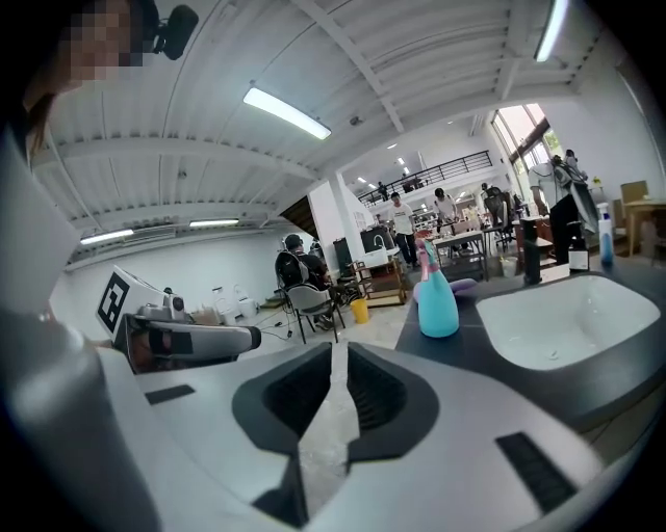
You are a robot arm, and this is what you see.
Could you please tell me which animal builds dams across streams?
The beaver
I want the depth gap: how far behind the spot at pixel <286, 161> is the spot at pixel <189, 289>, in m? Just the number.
0.8
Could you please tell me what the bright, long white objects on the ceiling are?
They are ceiling lights.
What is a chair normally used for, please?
Sitting on
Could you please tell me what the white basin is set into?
A dark countertop
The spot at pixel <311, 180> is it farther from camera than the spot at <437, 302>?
yes
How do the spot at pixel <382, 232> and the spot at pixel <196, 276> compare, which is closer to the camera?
spot at pixel <382, 232>
